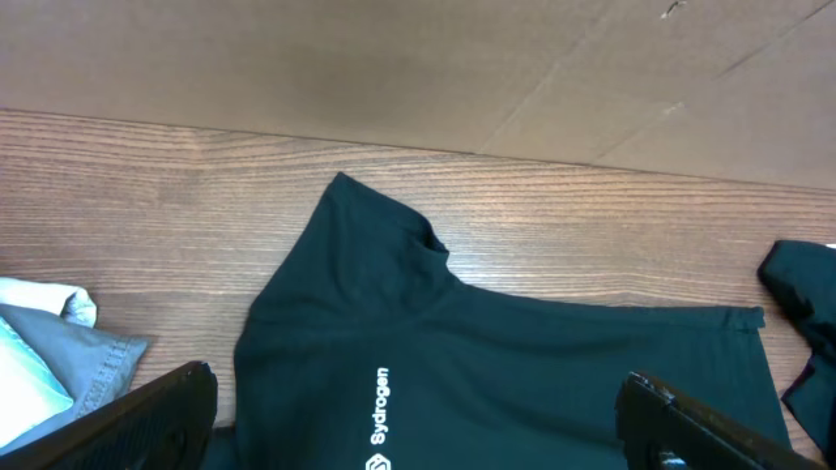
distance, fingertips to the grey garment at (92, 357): 320 mm
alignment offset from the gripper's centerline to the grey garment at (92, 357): 237 mm left, 140 mm down
